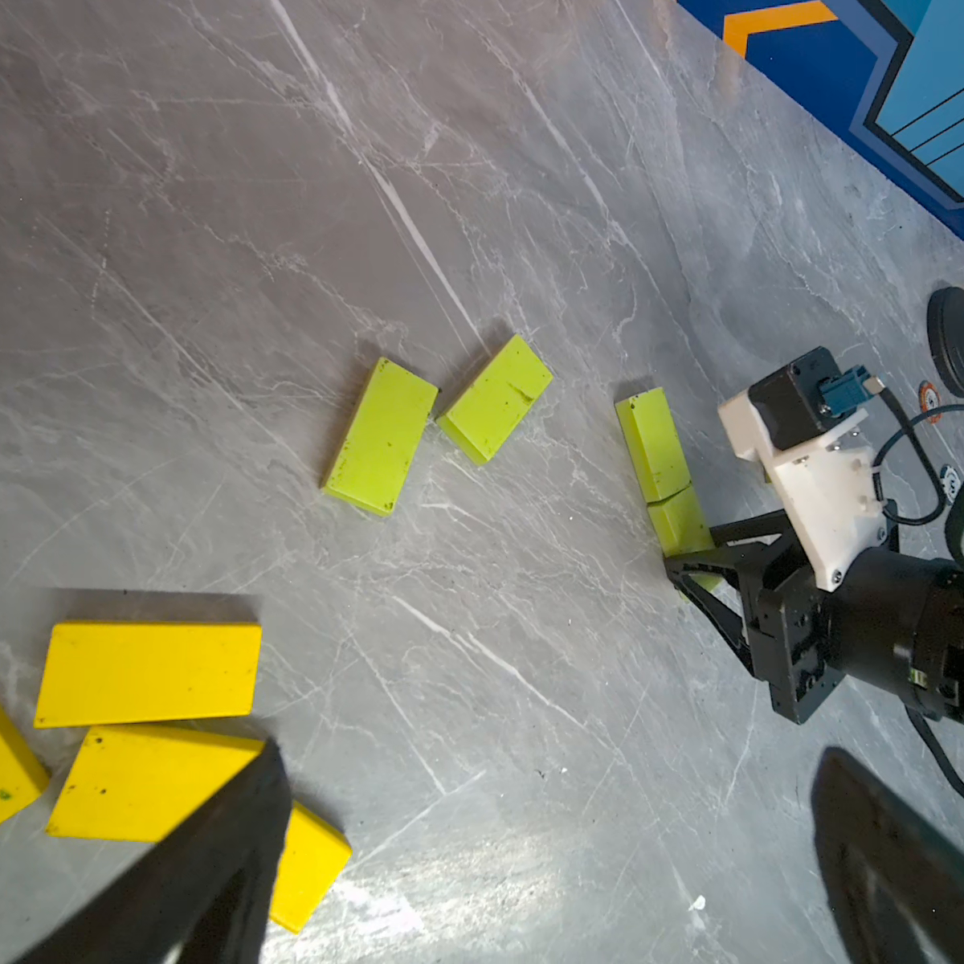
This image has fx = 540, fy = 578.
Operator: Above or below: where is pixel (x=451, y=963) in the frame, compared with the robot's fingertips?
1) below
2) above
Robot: 1)
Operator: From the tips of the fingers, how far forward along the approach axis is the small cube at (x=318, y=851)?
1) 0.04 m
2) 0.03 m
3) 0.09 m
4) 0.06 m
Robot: 4)
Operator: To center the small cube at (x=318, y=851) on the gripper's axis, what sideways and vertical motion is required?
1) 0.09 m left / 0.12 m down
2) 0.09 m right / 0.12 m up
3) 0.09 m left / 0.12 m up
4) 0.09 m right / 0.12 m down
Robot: 1)
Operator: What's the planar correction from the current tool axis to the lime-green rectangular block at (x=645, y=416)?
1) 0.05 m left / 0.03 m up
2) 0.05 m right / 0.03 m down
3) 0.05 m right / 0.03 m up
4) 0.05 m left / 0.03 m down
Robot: 2)
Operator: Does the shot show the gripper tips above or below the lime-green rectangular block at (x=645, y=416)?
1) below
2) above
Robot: 1)
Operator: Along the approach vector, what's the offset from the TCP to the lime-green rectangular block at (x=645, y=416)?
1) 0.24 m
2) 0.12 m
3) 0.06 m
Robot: 1)
